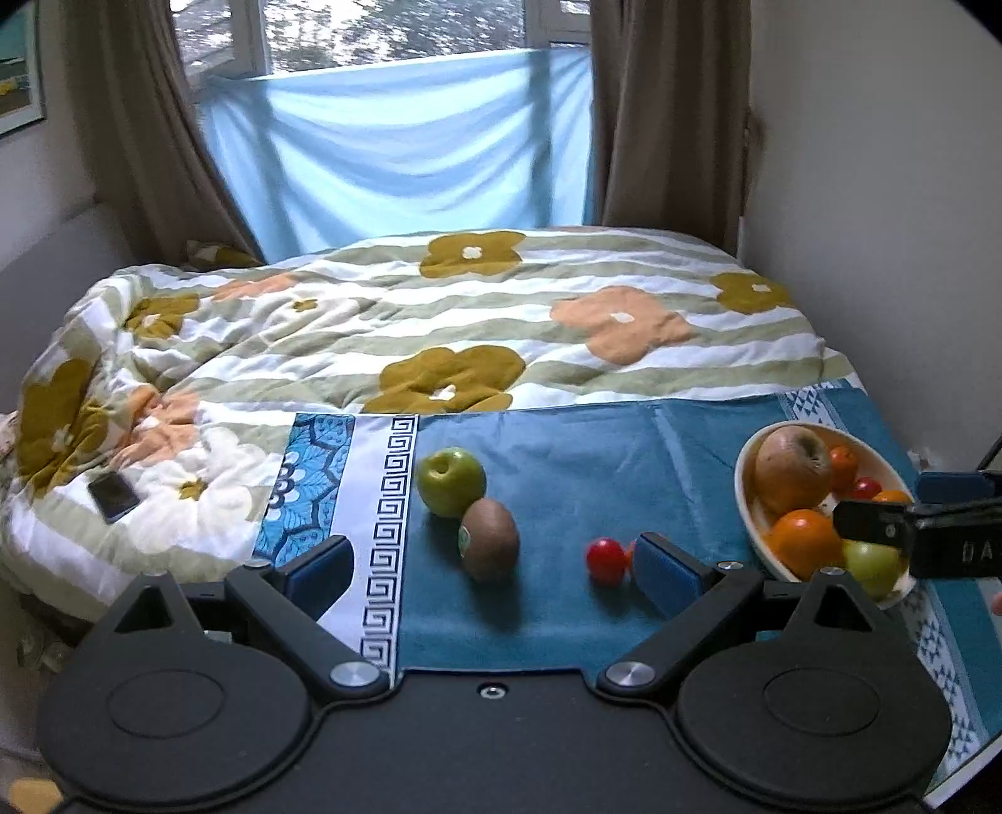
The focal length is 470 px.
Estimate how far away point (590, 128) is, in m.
1.34
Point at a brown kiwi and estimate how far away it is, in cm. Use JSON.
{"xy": [490, 548], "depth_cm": 30.6}
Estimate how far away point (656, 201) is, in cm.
135.3
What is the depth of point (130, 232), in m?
1.18
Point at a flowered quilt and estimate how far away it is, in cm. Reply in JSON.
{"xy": [439, 314], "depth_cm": 98.2}
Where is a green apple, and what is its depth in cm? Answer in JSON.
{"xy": [451, 483], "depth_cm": 34.4}
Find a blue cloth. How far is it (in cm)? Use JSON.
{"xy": [595, 470], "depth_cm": 40.0}
